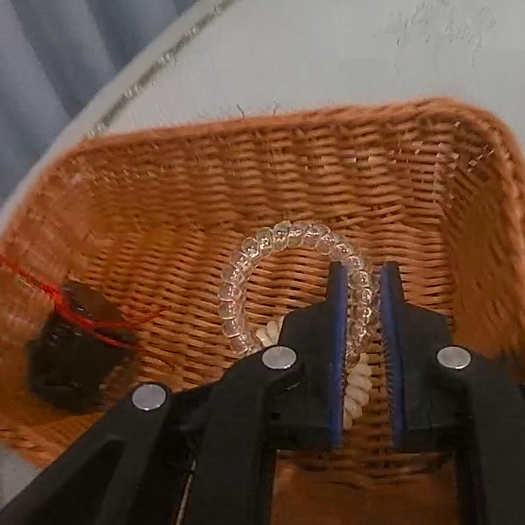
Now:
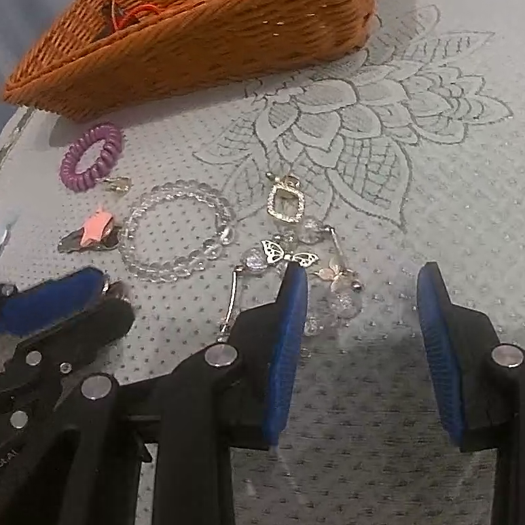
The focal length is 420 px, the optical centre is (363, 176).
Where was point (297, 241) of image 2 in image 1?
out of view
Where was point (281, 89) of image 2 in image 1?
hidden
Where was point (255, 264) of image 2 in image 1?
out of view
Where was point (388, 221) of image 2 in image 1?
out of view
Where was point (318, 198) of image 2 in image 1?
out of view
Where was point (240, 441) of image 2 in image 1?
on the gripper
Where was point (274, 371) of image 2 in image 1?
on the gripper
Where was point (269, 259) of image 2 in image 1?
out of view
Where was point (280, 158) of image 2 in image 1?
out of view
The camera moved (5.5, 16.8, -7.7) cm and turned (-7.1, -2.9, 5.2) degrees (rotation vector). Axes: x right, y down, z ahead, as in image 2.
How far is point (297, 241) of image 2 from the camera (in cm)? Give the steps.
In image 1: out of view, so can't triangulate
Depth by eye ≈ 15.4 cm
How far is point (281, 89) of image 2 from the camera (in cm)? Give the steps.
In image 1: hidden, so can't triangulate
Depth by eye ≈ 21.7 cm
